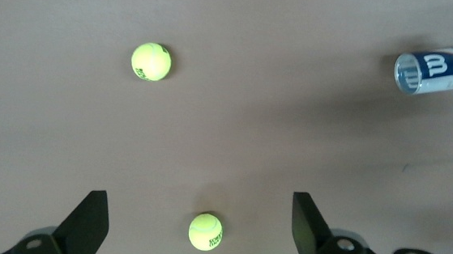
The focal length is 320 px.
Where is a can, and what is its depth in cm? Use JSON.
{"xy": [448, 68], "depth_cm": 52.5}
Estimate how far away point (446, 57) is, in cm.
53.0
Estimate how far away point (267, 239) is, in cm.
67.0
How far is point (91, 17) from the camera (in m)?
0.580
